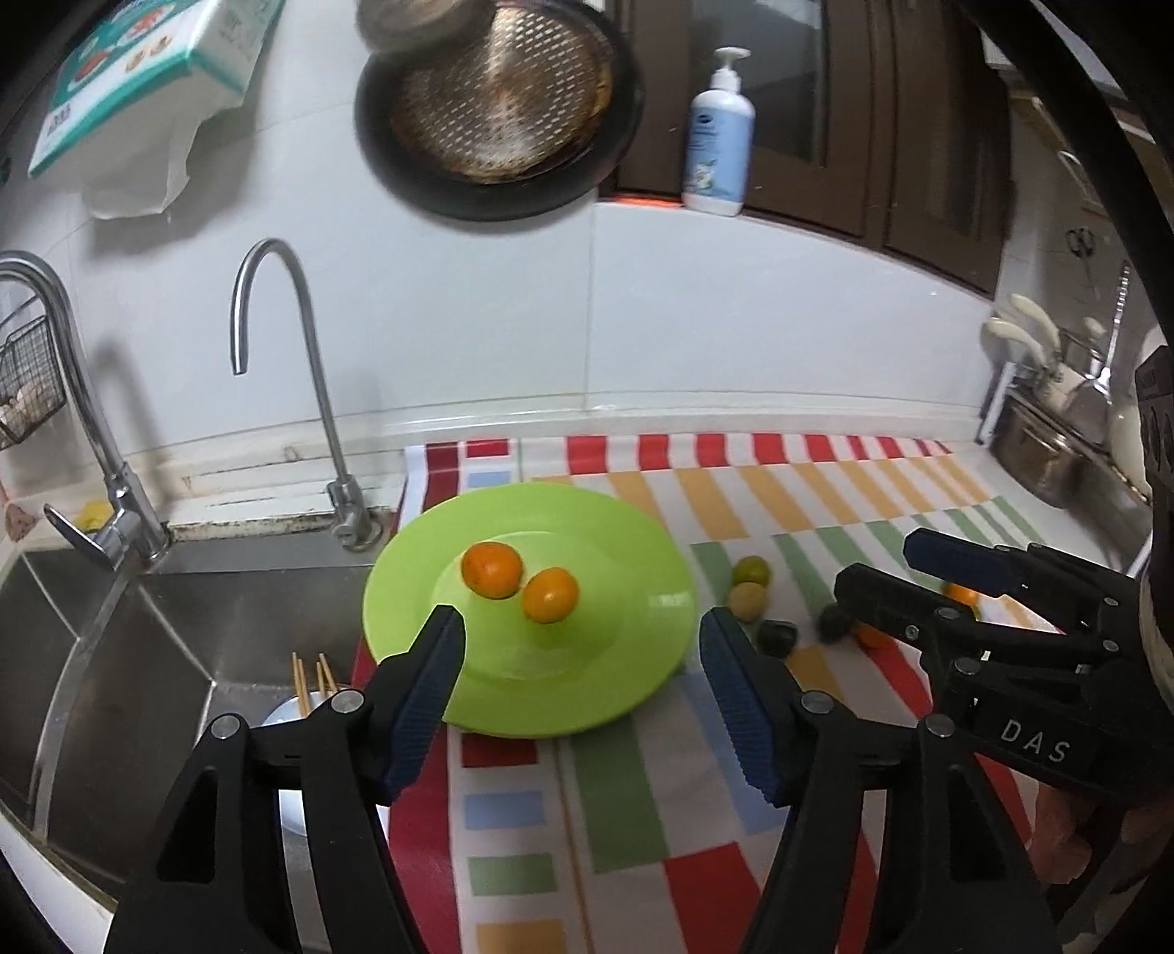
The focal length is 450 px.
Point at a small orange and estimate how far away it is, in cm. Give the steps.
Location: (491, 568)
Edges: (461, 570), (522, 570)
Size in pixels = 522 - 461 = 61 px
Real size ≈ 3.9 cm
Depth = focal length * real size / size in pixels = 450 * 3.9 / 61 = 28.8 cm
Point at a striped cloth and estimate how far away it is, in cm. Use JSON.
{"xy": [629, 836], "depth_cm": 17.5}
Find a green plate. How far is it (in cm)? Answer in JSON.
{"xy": [532, 680], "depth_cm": 24.4}
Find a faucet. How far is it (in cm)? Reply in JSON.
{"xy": [356, 528], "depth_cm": 33.0}
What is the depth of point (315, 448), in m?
0.390
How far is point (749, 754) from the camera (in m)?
0.075
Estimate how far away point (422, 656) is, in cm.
9.1
